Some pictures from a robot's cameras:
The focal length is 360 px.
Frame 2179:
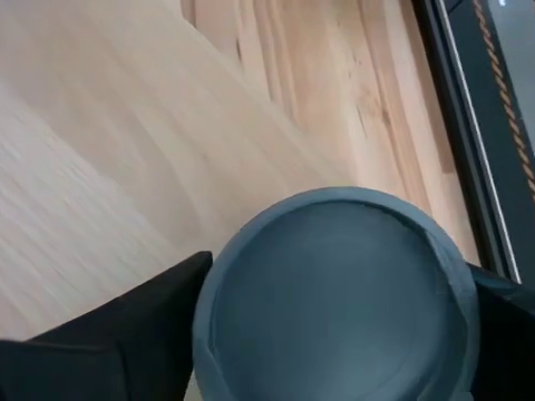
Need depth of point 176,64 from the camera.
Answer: 7.0 inches.
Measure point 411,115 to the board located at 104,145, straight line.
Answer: 12.0 inches.
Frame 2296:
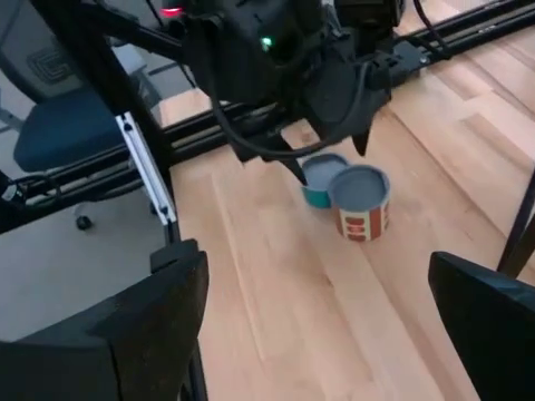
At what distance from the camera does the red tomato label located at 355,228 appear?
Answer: 14.9 inches.
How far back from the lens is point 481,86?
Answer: 19.6 inches.
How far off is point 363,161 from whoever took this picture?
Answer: 18.4 inches.
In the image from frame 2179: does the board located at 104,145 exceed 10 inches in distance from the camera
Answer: No.
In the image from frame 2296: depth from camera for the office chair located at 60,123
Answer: 59.0 inches.
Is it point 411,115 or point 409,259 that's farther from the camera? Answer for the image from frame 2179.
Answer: Point 411,115.
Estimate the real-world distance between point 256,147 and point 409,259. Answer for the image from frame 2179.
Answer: 4.2 inches.
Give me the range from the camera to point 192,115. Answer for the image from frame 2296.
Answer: 24.8 inches.
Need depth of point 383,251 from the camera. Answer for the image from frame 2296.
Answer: 15.1 inches.
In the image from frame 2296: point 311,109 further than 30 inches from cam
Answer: No.
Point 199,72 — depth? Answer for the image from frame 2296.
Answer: 9.9 inches.
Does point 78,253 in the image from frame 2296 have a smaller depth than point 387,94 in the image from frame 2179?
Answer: No.
